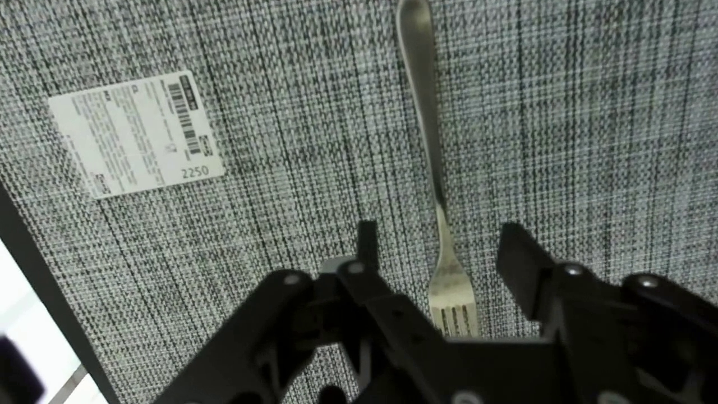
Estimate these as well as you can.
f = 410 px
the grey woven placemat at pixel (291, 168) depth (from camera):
17.5 cm.
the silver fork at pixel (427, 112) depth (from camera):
16.7 cm.
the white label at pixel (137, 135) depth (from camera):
16.8 cm.
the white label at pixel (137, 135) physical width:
6.0 cm.
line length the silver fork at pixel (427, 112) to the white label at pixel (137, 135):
11.9 cm.
